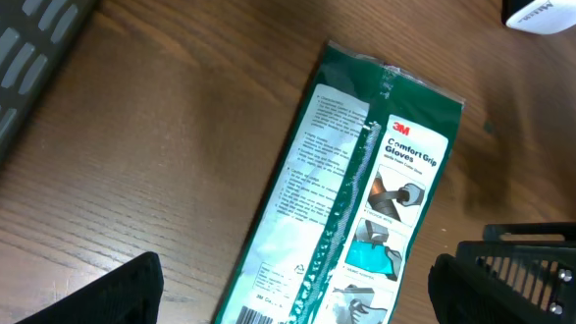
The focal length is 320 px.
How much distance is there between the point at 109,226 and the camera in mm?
248

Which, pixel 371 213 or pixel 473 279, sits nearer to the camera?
pixel 473 279

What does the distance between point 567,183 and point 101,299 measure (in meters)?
0.515

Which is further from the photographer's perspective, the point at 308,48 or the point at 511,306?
the point at 308,48

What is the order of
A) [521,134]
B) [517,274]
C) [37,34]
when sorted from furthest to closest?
[521,134] > [517,274] > [37,34]

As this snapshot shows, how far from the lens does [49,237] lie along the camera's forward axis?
0.778 ft

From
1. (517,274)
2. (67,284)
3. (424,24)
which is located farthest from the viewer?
(424,24)

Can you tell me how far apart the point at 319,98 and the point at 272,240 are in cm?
13.0

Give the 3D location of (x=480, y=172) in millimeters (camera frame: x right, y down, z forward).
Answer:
(218, 12, 355)

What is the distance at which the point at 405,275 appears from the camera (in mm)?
324

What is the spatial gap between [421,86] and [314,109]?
0.386 ft

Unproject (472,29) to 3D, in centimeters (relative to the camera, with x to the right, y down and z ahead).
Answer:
(21.1, -15.1, 35.6)

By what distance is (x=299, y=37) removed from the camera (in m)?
0.295

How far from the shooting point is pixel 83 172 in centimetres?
24.4

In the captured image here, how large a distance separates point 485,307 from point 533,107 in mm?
417

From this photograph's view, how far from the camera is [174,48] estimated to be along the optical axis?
10.37 inches

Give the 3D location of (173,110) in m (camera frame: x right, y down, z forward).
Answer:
(-0.094, -0.042, 0.263)

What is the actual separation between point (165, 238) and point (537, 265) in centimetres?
26.3

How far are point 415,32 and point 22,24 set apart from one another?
32.6 centimetres

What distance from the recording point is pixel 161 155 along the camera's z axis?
26.0 cm

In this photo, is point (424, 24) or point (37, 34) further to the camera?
point (424, 24)

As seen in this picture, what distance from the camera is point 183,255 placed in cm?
26.3

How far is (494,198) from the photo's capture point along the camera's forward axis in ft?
1.182
